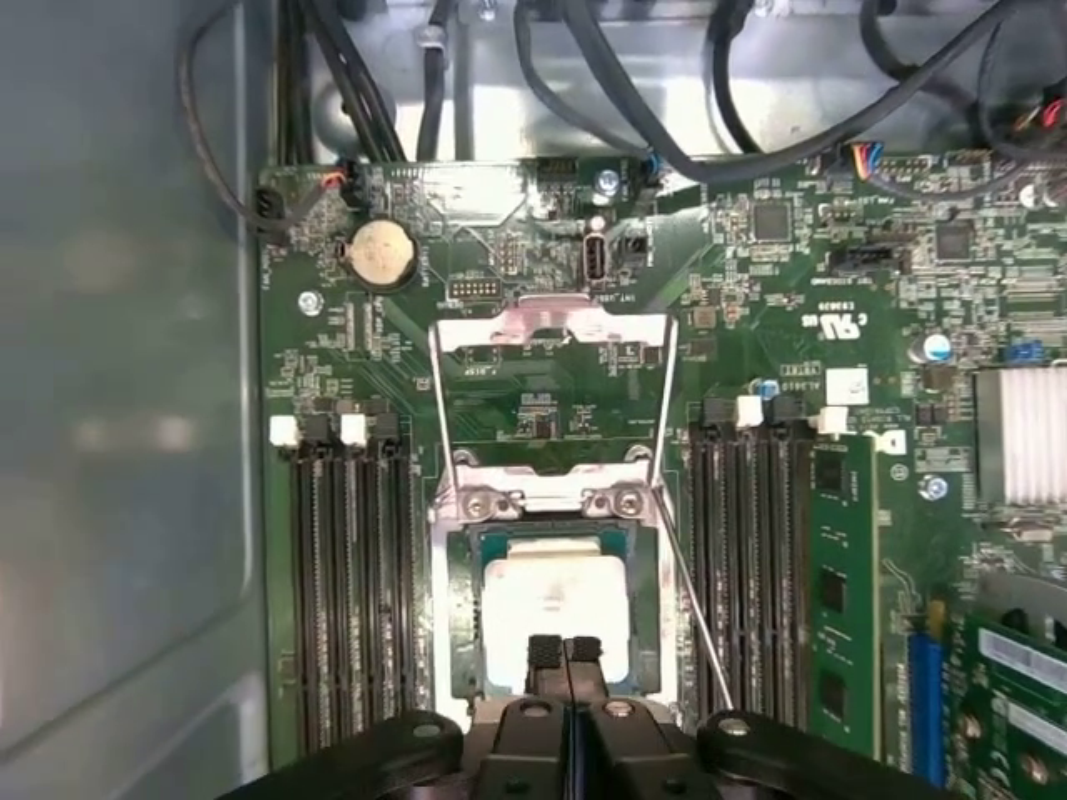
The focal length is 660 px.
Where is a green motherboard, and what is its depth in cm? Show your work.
Position in the image: (539, 365)
Opposite edges: (266, 473), (1014, 479)
Size in pixels = √((1014 − 266)² + (479 − 473)²) = 748 px
Actual size ≈ 22.8 cm
Depth = focal length × actual size / size in pixels = 660 × 22.8 / 748 = 20.1 cm
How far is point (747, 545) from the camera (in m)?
0.204
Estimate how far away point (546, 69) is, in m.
0.223
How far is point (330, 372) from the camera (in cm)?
20.8
